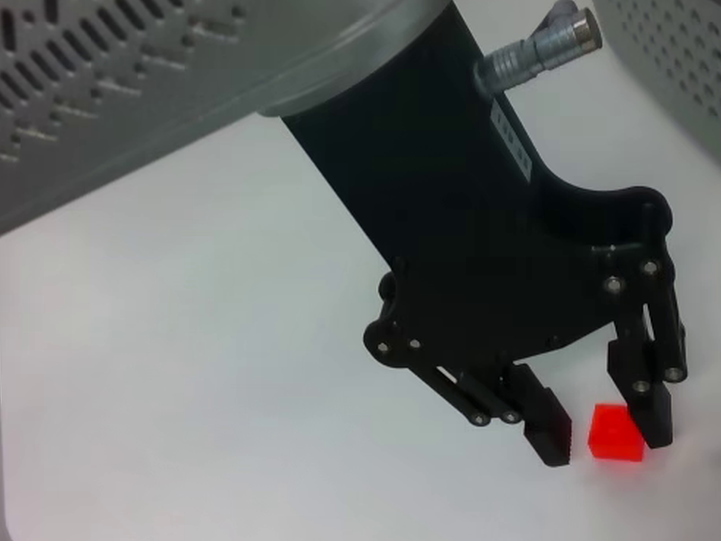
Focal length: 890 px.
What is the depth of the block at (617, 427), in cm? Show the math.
Physical span ≈ 1.8 cm
Edge pixels: (614, 461), (620, 404)
Span in pixels = √((620 − 614)² + (461 − 404)²) = 57 px
Depth = focal length × physical span / span in pixels = 890 × 1.8 / 57 = 28.1 cm
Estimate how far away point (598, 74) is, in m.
0.41
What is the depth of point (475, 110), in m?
0.17
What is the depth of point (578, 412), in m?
0.30
